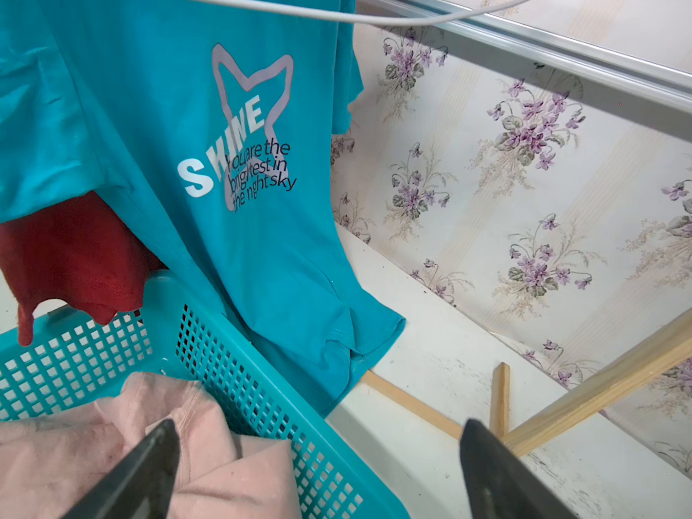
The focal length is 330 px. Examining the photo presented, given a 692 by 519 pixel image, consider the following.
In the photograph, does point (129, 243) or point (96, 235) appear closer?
point (96, 235)

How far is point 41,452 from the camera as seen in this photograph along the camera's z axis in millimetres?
240

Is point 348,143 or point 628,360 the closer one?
point 628,360

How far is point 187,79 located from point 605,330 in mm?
630

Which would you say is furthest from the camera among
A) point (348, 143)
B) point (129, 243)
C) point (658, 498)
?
point (348, 143)

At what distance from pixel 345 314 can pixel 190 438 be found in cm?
25.3

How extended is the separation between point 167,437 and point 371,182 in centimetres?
61.3

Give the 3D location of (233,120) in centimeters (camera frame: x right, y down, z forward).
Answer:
(-11.1, -12.6, 30.8)

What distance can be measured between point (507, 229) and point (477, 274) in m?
0.091

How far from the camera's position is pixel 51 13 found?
0.160 metres

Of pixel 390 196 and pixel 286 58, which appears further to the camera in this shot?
pixel 390 196

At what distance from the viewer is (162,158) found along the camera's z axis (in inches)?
10.27

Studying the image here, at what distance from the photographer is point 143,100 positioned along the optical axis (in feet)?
0.759

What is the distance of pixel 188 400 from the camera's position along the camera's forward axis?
279 mm

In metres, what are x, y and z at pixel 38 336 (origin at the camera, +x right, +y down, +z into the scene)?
(-0.276, 0.065, 0.270)

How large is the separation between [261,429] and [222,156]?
9.98 inches

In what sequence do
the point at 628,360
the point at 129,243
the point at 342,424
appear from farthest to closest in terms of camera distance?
the point at 342,424 > the point at 628,360 > the point at 129,243

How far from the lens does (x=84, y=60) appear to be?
0.182 meters

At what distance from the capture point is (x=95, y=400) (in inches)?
12.88

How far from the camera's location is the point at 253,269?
0.388 m

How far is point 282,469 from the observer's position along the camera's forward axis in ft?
0.872

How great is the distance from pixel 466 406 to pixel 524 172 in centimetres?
33.1

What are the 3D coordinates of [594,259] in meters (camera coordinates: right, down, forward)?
(0.356, -0.002, 0.508)
